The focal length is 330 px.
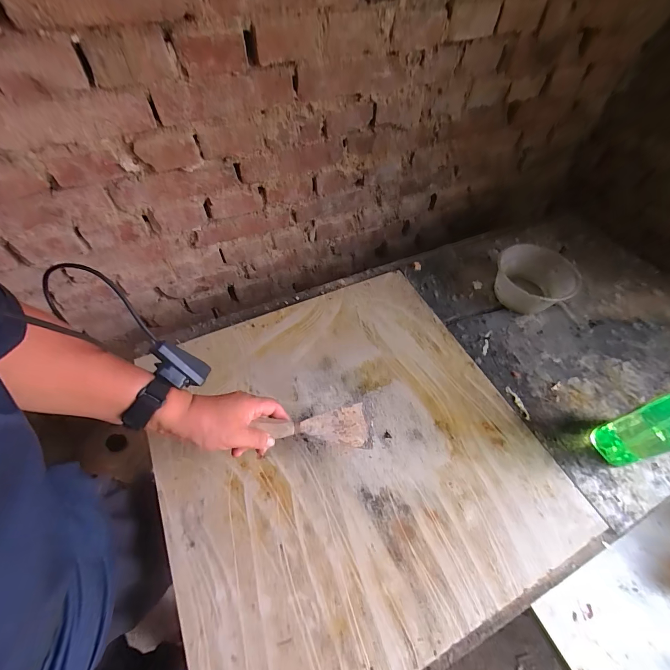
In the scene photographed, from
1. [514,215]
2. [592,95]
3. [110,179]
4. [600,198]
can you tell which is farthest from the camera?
[514,215]

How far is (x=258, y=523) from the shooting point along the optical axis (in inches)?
19.02

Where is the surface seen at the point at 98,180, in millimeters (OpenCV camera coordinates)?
(-422, -276, 588)

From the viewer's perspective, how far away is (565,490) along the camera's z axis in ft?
1.709

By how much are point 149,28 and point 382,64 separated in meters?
0.391

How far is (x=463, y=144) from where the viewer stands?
820mm

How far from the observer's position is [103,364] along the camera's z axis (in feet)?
1.141

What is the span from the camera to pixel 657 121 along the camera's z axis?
2.723 ft

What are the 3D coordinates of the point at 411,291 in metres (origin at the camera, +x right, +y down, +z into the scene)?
(0.172, -0.097, 0.739)

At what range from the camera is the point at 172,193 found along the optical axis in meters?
0.663

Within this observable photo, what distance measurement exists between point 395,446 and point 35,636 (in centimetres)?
44.9

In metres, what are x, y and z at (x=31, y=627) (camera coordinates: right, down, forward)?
(-0.214, 0.206, 0.232)

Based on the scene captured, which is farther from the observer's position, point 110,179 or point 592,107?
point 592,107

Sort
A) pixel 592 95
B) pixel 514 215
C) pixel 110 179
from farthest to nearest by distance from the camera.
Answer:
pixel 514 215 → pixel 592 95 → pixel 110 179

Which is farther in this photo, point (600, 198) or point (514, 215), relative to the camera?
point (514, 215)

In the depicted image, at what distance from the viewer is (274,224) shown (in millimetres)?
810

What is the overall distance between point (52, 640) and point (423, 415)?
51.1 centimetres

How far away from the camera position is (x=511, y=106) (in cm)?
79.6

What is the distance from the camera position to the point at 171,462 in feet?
1.726

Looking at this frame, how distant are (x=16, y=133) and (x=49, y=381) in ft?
1.421

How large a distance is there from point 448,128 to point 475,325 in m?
0.469

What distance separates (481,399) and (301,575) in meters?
0.411
